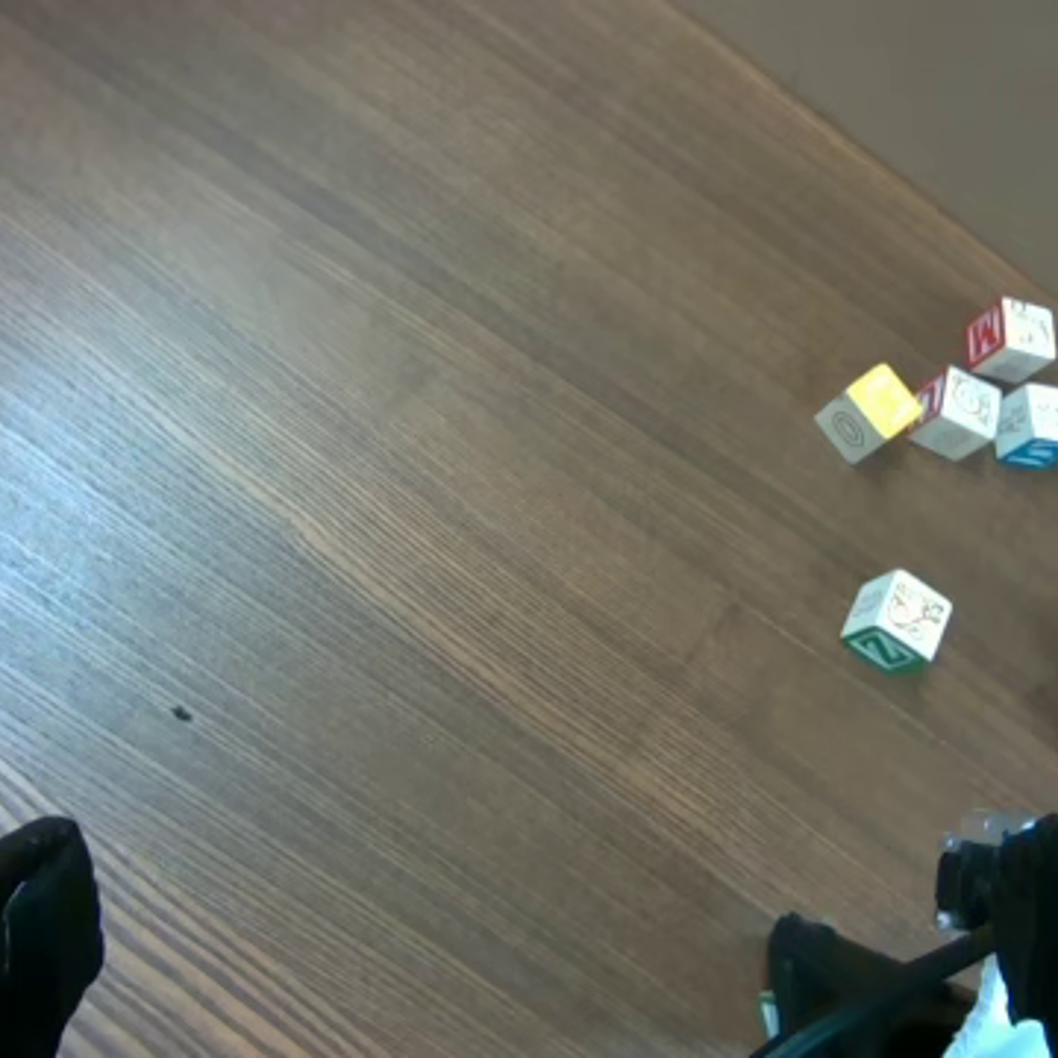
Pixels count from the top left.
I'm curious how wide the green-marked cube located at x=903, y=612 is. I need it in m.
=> roughly 0.039 metres
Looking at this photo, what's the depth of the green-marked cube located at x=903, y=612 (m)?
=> The depth is 0.404 metres.
